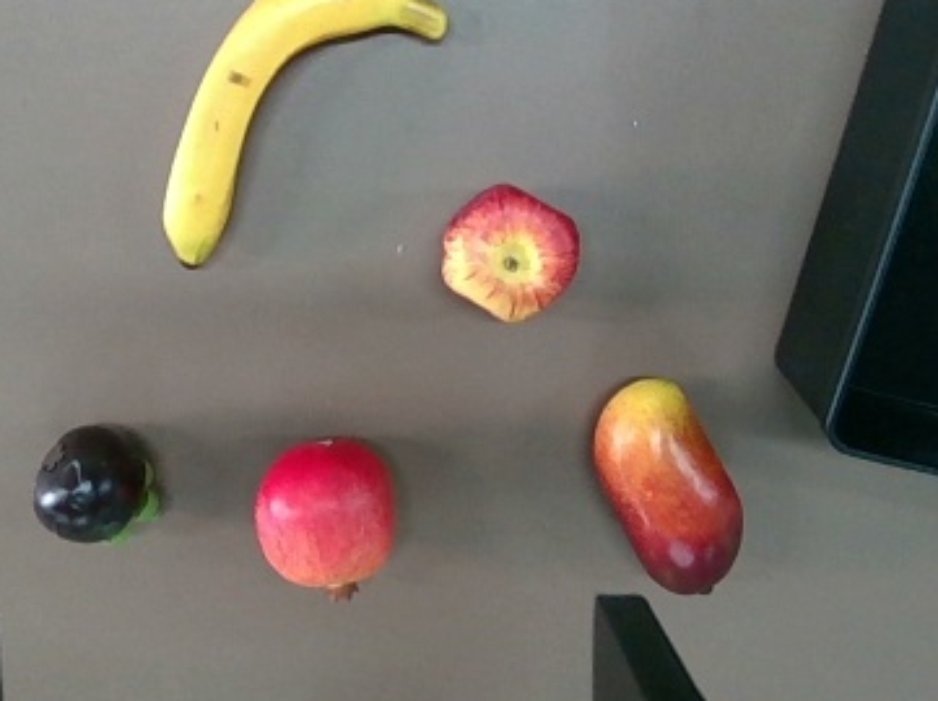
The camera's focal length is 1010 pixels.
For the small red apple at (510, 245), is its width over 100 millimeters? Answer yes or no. no
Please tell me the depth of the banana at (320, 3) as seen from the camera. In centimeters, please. 50.2 centimeters
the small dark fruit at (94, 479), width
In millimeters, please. 64 millimeters
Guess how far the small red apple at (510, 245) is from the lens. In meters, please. 0.490 meters
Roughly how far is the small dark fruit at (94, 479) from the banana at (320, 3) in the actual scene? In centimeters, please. 27.2 centimeters
